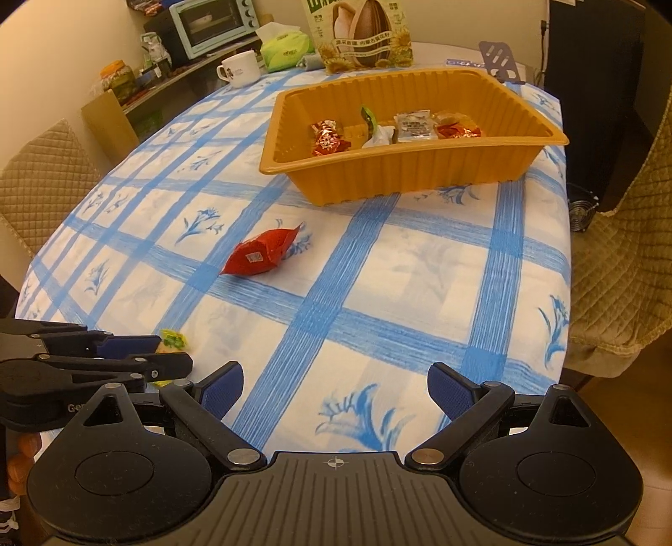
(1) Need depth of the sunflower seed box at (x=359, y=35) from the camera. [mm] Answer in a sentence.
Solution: The sunflower seed box at (x=359, y=35) has a depth from the camera of 477 mm.
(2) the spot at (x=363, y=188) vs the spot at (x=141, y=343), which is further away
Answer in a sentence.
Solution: From the camera's viewpoint, the farther of the spot at (x=363, y=188) and the spot at (x=141, y=343) is the spot at (x=363, y=188).
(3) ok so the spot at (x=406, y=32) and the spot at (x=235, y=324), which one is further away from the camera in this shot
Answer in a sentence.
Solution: Out of the spot at (x=406, y=32) and the spot at (x=235, y=324), the one further from the camera is the spot at (x=406, y=32).
